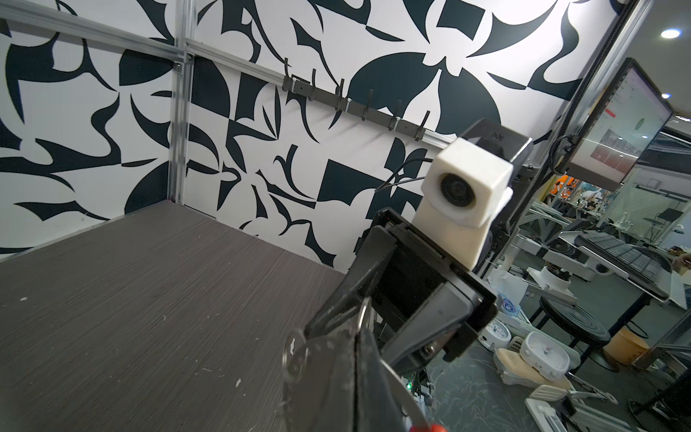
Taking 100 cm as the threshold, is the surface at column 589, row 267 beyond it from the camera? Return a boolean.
false

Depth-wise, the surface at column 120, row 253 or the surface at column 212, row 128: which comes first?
surface at column 120, row 253

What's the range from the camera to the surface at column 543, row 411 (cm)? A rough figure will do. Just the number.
53

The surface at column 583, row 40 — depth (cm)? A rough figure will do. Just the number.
56

